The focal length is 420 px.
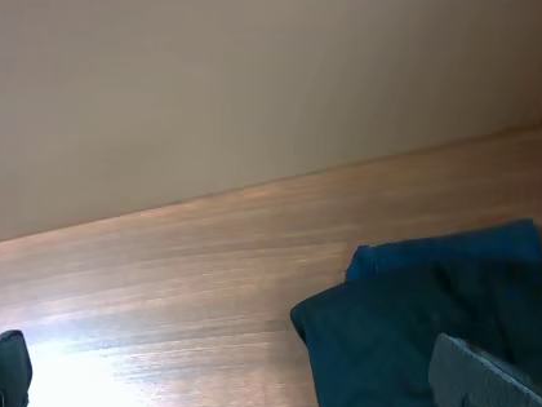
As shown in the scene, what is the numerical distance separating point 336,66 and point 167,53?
19.8cm

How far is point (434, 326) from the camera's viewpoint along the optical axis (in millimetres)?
425

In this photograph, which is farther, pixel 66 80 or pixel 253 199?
pixel 253 199

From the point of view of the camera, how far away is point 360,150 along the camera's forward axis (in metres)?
0.642

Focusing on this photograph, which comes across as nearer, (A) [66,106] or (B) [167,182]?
(A) [66,106]

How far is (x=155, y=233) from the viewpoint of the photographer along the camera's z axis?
67.8cm

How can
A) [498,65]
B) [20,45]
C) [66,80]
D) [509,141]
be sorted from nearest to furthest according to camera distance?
[20,45]
[66,80]
[498,65]
[509,141]

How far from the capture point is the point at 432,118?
603 millimetres

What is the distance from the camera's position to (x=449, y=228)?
582 millimetres

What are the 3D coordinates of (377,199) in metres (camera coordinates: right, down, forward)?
(0.155, -0.006, 0.627)

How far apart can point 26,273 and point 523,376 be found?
77.6 centimetres

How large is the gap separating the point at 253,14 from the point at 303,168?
28.1 centimetres

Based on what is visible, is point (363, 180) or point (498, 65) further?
point (363, 180)

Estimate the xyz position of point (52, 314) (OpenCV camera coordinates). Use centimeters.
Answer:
(-34.5, 17.5, 63.6)

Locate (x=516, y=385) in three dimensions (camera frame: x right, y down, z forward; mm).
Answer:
(41, 30, 72)

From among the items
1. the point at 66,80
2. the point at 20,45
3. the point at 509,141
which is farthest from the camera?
the point at 509,141

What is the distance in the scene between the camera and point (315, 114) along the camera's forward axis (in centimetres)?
56.6

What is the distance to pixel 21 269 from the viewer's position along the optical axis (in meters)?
0.697

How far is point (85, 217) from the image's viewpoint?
70.8 cm

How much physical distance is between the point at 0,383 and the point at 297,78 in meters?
0.479

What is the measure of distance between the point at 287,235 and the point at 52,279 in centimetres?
39.8

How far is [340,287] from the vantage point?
48.4 centimetres

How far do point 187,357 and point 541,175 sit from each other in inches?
21.33
